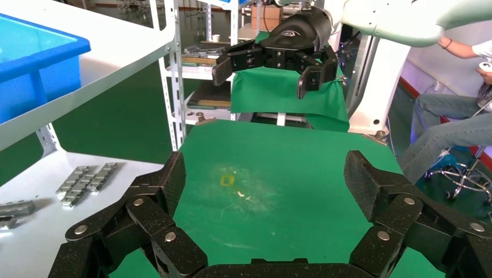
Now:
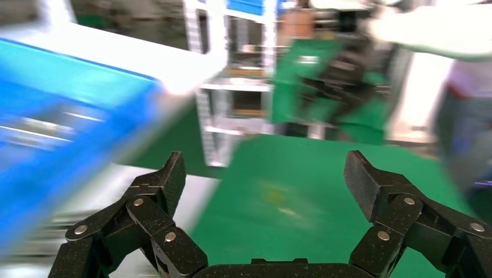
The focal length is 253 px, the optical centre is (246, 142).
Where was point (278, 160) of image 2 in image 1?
[236, 144]
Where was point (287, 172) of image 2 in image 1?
[245, 157]
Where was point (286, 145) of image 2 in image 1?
[246, 131]
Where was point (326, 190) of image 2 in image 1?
[283, 173]
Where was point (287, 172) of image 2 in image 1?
[245, 156]
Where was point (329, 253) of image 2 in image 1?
[282, 234]
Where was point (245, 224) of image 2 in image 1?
[198, 208]
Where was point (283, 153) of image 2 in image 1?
[242, 138]
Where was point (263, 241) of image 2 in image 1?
[216, 224]
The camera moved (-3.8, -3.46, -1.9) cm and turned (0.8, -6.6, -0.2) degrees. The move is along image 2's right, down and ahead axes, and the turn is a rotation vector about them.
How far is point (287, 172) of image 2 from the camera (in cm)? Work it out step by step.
In image 1: (245, 157)
Lens distortion: small
With the camera's turn undone = (245, 157) rotated by (-0.8, 6.6, 0.2) degrees = (274, 161)
Shift in x = 274 − 287 = -13 px
Pixels from centre = 274 − 246 = 28 px
Depth = (focal length × move right − pixels from centre × move ahead) / shift = (253 × (-3.8) − 28 × (-1.9)) / (-13) = (-961.4 − (-53.2)) / (-13) = -908.2 / (-13) = 69.9 cm
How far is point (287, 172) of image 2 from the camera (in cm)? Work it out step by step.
In image 1: (245, 156)
Lens distortion: small
With the camera's turn undone = (245, 156) rotated by (-0.8, 6.6, 0.2) degrees = (274, 160)
Shift in x = 274 − 287 = -13 px
Pixels from centre = 274 − 246 = 28 px
Depth = (focal length × move right − pixels from centre × move ahead) / shift = (253 × (-3.8) − 28 × (-1.9)) / (-13) = (-961.4 − (-53.2)) / (-13) = -908.2 / (-13) = 69.9 cm
